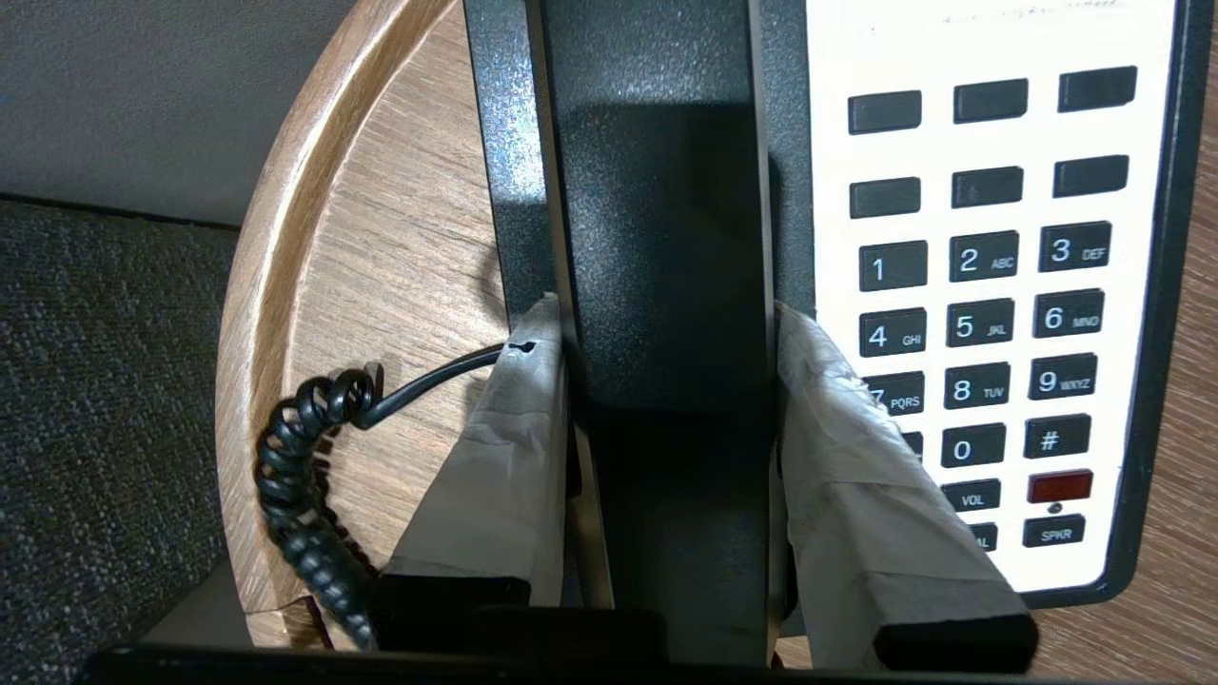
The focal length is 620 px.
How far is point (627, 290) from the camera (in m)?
0.090
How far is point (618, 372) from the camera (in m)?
0.092
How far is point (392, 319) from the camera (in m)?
0.192
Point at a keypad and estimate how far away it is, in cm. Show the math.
Position in the image: (989, 323)
Edges: (947, 326), (1012, 319)
Apparent size = √((1012 − 947)² + (326 − 319)²) = 65 px
Physical size ≈ 1.5 cm
Distance = focal length × physical size ÷ apparent size = 620 × 1.5 ÷ 65 = 14.3 cm
